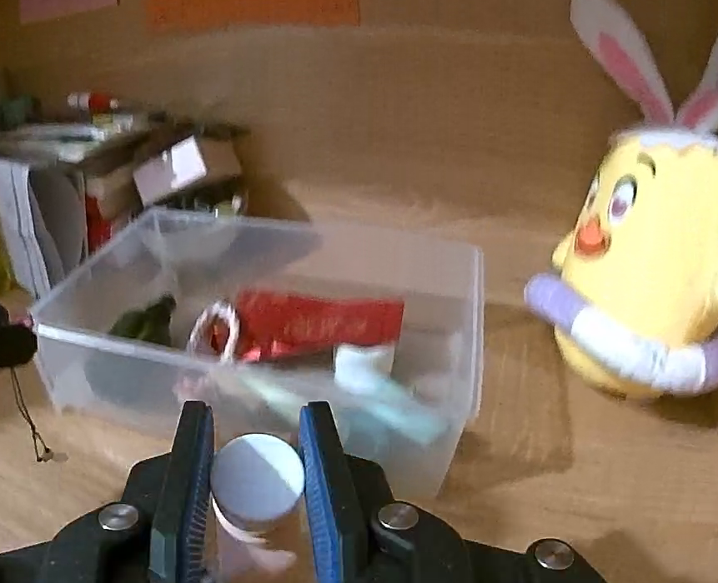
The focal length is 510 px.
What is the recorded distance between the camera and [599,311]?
0.28 meters

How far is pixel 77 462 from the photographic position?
26.3cm

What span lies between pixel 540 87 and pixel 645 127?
103 mm

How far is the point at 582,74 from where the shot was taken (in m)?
0.35

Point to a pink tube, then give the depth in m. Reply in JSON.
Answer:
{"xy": [257, 480], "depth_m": 0.106}

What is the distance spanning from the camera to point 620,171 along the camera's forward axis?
290mm

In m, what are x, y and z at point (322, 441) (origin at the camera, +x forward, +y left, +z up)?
(0.101, 0.007, -0.030)

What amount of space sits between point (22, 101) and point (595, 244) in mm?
580

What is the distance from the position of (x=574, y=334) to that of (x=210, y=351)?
0.768 feet

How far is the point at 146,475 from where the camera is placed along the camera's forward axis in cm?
8.7

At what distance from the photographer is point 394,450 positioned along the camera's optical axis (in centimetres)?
24.6

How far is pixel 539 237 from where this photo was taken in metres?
0.43

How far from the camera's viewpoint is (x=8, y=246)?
0.39 metres

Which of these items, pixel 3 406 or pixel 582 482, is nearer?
pixel 582 482

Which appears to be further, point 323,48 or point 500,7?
point 323,48

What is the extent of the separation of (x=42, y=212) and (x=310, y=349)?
251mm

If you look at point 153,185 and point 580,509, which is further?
point 153,185

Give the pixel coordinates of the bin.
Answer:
(459, 322)

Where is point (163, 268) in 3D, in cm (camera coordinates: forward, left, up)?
(40.5, 16.1, 1.9)
